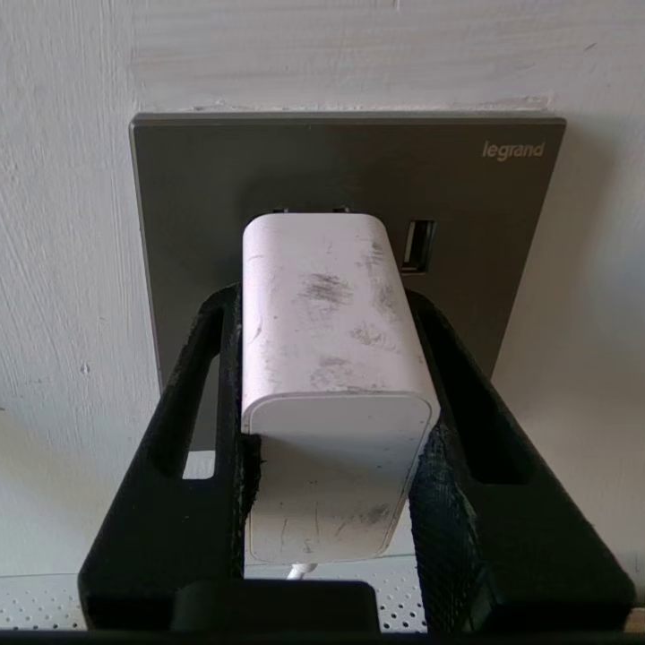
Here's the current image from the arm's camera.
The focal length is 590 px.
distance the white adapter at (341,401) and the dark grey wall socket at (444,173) 61 mm.
